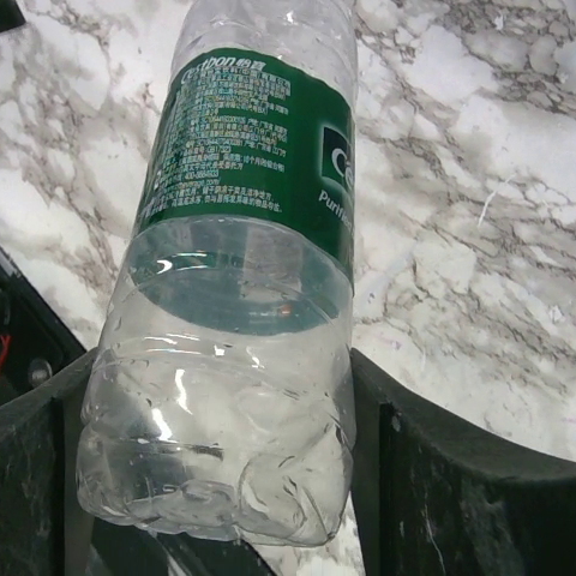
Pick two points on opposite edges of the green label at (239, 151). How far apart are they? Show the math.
True size ~ 5.3 cm
Opposite edges: (157, 135), (352, 175)
Size in pixels = sqrt((352 - 157)**2 + (175 - 135)**2) = 199 px
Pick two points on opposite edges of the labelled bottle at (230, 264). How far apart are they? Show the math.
True size ~ 5.3 cm
Opposite edges: (126, 255), (351, 276)
Size in pixels = sqrt((351 - 126)**2 + (276 - 255)**2) = 226 px
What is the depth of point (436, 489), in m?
0.070
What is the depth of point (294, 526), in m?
0.100
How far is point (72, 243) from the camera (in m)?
0.488
